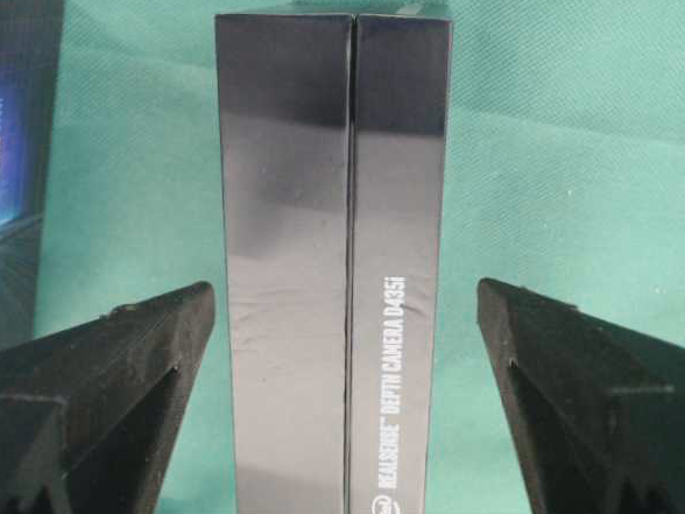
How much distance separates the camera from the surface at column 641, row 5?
Roughly 240 mm from the viewpoint.
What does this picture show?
A long, dark, shiny box with white lettering lies on a green cloth between two black gripper fingers, with part of another dark item at the left edge.
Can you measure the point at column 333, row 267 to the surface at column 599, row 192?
Somewhere around 122 mm.
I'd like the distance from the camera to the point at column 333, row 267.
185 mm.
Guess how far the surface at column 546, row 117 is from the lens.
It's 255 mm away.
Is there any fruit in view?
No, there isn't any.
